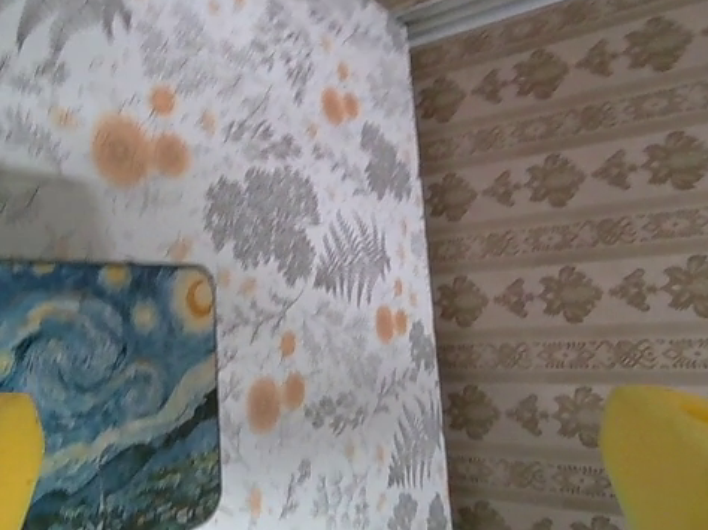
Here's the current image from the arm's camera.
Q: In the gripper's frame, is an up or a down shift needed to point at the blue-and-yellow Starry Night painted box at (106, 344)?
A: down
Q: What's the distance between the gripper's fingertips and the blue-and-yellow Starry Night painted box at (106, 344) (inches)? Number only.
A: 7.4
